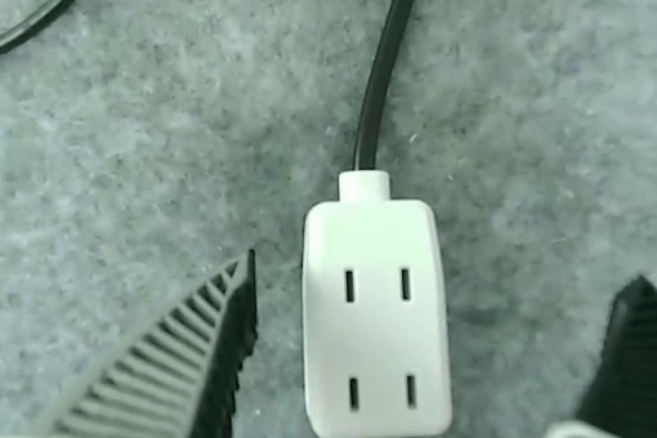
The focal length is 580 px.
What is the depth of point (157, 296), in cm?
13.2
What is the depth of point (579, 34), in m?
0.12
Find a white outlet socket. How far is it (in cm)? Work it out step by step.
Location: (374, 314)
Edge pixels: (303, 308), (445, 300)
Span in pixels = sqrt((445 - 303)**2 + (308 - 300)**2) = 142 px
Actual span ~ 2.7 cm
Distance from the camera = focal length * actual span / span in pixels = 580 * 2.7 / 142 = 11.0 cm
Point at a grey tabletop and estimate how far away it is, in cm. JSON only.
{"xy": [577, 52], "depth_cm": 12.6}
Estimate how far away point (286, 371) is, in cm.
13.4
